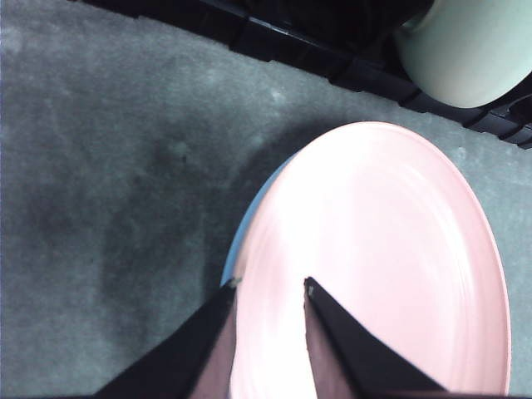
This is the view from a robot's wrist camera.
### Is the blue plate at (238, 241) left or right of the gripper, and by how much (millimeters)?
Left by 14mm.

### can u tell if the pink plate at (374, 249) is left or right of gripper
Right.

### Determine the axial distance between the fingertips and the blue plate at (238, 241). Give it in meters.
About 0.022m.

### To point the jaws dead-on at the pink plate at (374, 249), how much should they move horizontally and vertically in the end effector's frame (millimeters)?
Right by 58mm, down by 33mm.

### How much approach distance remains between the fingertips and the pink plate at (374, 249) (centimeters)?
About 9.0cm.

